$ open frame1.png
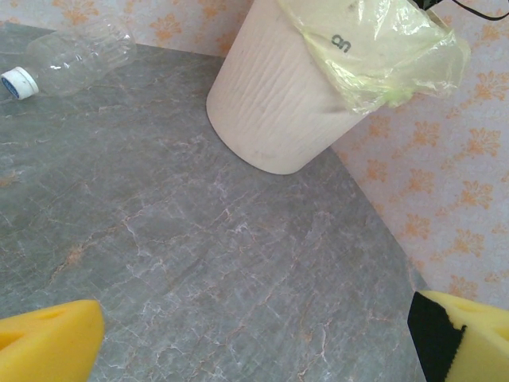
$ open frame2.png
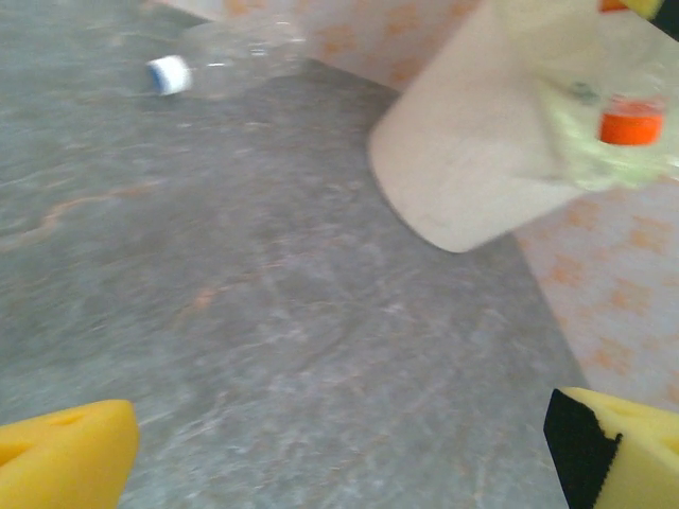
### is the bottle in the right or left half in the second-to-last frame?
left

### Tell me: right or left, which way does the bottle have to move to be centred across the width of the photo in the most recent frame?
right

